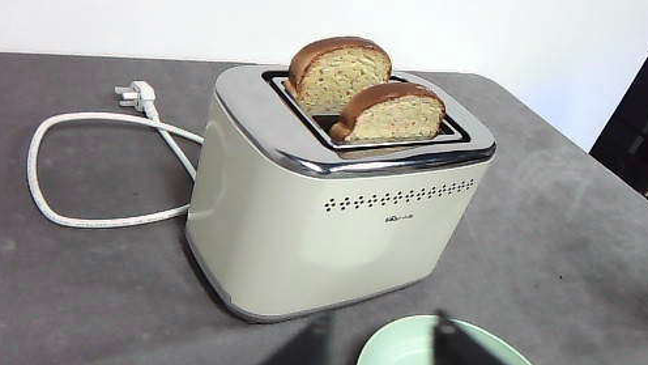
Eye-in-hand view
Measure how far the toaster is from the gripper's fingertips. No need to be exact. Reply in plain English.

From the fingertips, the distance to the toaster comes to 32 centimetres.

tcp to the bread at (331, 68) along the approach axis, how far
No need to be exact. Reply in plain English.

Along where the gripper points, the separation between its tips and the bread at (331, 68) is 39 centimetres.

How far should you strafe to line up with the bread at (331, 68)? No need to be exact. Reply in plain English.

The side offset from the fingertips to the bread at (331, 68) works out to 4 centimetres to the left.

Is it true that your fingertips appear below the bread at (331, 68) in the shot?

Yes.

